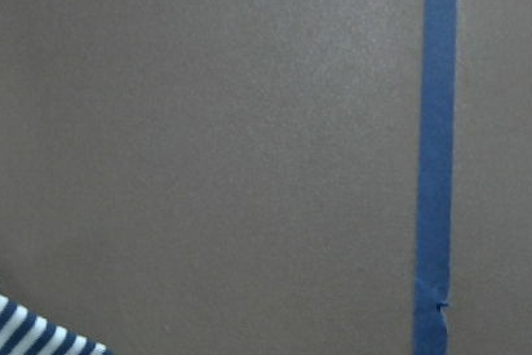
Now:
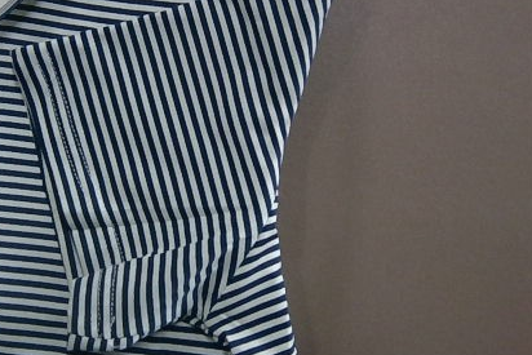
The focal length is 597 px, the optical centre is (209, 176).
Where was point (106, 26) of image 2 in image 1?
out of view
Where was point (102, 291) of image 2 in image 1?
out of view
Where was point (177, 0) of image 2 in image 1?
out of view
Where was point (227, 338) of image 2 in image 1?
out of view
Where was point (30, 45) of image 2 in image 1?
out of view
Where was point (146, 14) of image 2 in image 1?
out of view
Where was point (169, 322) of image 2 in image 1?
out of view
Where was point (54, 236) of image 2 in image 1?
out of view
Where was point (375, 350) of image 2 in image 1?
out of view
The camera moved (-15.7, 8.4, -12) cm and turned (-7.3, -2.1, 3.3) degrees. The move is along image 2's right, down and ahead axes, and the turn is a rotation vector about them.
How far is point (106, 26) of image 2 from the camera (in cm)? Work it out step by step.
Match in image 1: out of view, so can't triangulate
Depth by eye ~ 31.4 cm
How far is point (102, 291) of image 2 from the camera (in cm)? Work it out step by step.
Match in image 1: out of view, so can't triangulate
Depth by eye ~ 29.3 cm
